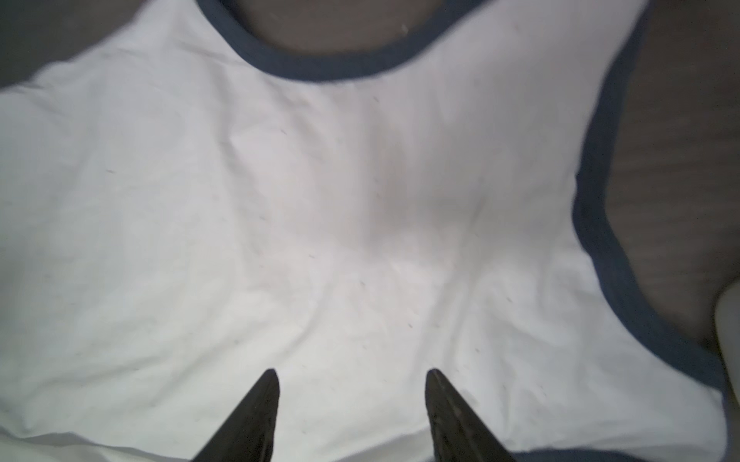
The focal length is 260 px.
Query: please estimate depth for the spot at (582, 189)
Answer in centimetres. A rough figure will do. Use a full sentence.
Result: The spot at (582, 189) has a depth from the camera of 16 centimetres.
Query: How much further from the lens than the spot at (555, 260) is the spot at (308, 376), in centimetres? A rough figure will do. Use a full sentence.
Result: Behind the spot at (555, 260), at a greater camera distance, sits the spot at (308, 376), by 5 centimetres.
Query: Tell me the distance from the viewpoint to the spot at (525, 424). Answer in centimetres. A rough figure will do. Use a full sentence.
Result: The spot at (525, 424) lies at roughly 17 centimetres from the camera.
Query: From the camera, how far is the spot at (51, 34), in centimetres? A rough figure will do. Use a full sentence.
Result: The distance from the camera to the spot at (51, 34) comes out to 25 centimetres.
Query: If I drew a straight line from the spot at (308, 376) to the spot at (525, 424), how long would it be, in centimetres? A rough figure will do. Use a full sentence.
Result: The Euclidean distance from the spot at (308, 376) to the spot at (525, 424) measures 16 centimetres.
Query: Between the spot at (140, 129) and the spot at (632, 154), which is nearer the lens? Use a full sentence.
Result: Of the spot at (632, 154) and the spot at (140, 129), the shallower in depth is the spot at (632, 154).
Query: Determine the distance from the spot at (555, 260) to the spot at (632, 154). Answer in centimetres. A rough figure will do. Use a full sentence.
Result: The 3D distance between the spot at (555, 260) and the spot at (632, 154) comes to 7 centimetres.
